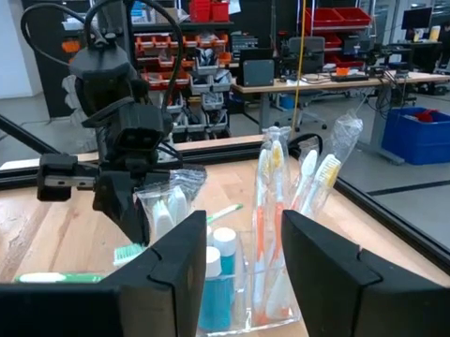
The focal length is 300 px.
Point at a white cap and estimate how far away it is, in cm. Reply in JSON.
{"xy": [224, 234], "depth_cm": 30.8}
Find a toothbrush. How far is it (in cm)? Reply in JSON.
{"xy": [307, 169], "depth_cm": 33.0}
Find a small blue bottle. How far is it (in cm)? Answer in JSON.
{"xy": [216, 304], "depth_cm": 29.3}
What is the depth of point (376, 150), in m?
3.031
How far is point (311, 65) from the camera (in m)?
3.024
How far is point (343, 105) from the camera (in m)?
4.462
